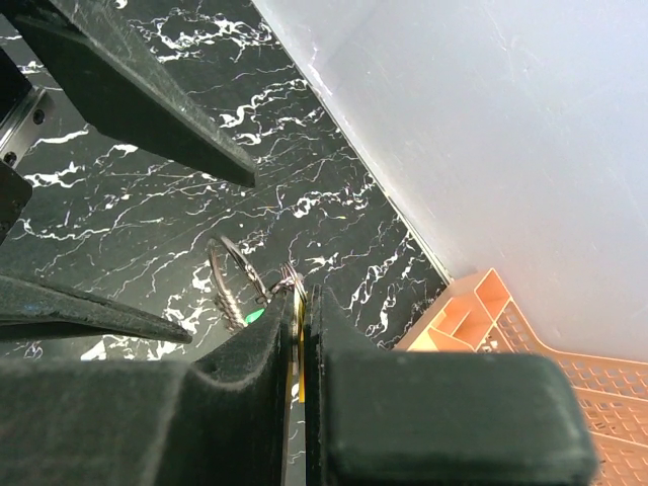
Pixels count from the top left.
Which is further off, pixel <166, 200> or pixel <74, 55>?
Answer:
Pixel <166, 200>
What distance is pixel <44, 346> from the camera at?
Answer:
~37.9 centimetres
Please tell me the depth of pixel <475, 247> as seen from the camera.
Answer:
~71.5 centimetres
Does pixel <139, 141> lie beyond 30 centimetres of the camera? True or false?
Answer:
False
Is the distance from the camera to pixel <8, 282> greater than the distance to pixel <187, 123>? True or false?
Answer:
False
